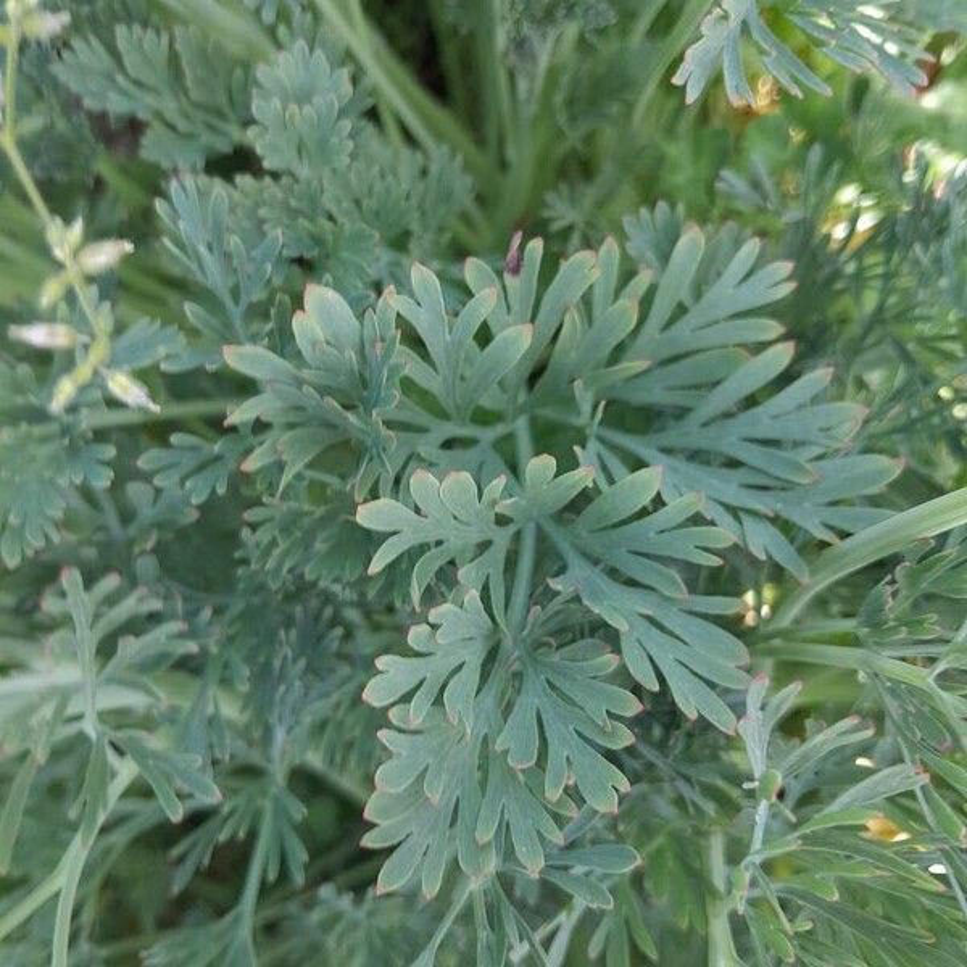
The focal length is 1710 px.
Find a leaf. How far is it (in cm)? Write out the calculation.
Location: (569, 722)
Edge pixels: (555, 651), (600, 811)
Apparent span = sqrt((600 - 555)^2 + (811 - 651)^2) = 166 px
Physical span: about 2.4 cm
Depth = focal length * physical span / apparent span = 1710 * 2.4 / 166 = 24.7 cm
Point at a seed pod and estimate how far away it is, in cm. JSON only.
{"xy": [44, 336], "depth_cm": 21.3}
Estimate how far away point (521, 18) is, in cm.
29.1
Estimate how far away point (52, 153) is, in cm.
32.3
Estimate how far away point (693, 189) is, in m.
0.329
